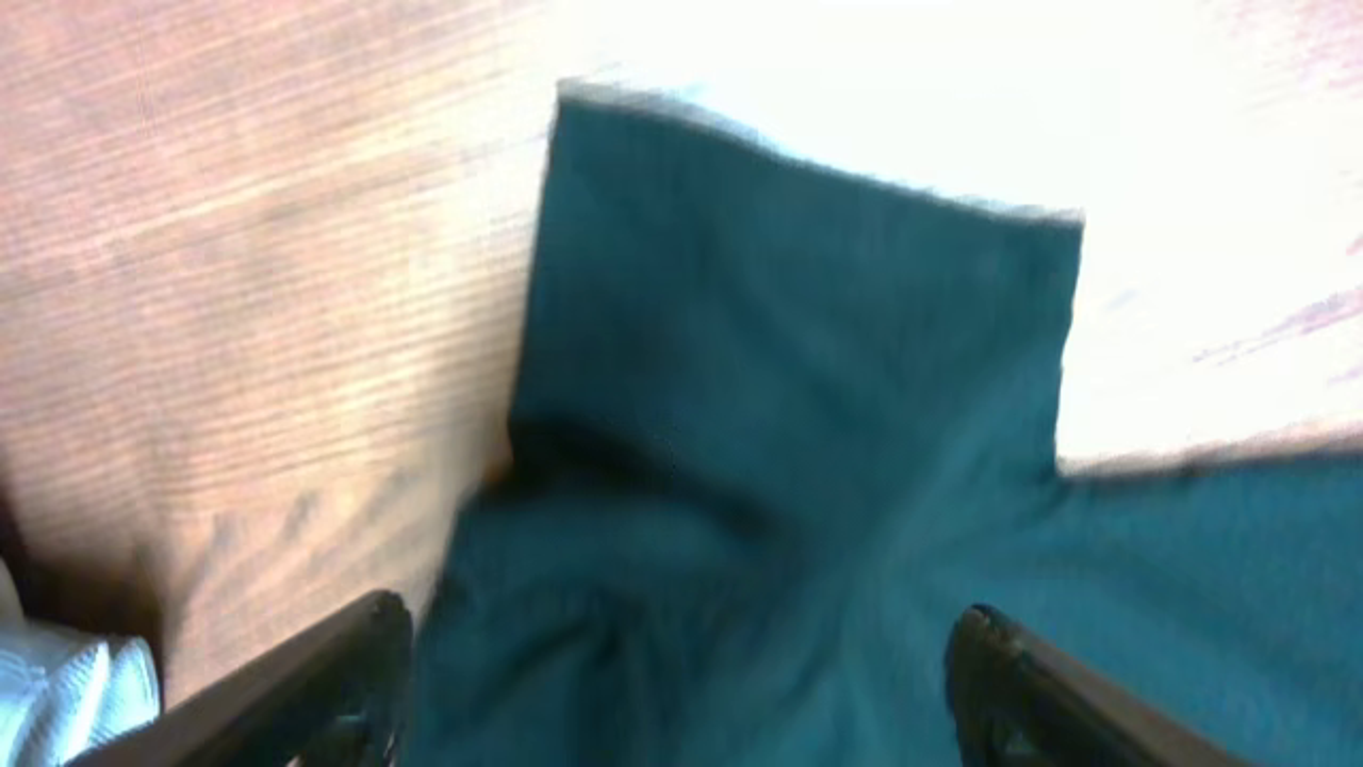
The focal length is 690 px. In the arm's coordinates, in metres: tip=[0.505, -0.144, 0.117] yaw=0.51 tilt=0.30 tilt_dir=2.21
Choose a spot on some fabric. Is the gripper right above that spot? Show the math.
Fabric: pixel (782, 488)
Spot straight below the gripper: (696, 430)
Offset right in the picture ≈ 0.026 m
Offset up in the picture ≈ -0.018 m
Picture right, in the arm's axes = (cos(yaw), sin(yaw)) = (cos(0.51), sin(0.51)) = (0.873, 0.488)
Picture up, in the arm's axes = (-sin(yaw), cos(yaw)) = (-0.488, 0.873)
Move = offset right × picture right + offset up × picture up = 0.026 × (0.873, 0.488) + (-0.018) × (-0.488, 0.873) = (0.031, -0.003) m
Target = tip + move = (0.505, -0.144) + (0.031, -0.003) = (0.536, -0.147) m
Length of the move = √(0.031² + (-0.003)²) = 0.031 m
Lined up (within 0.02 m)? 0.031 ≥ 0.02, so no
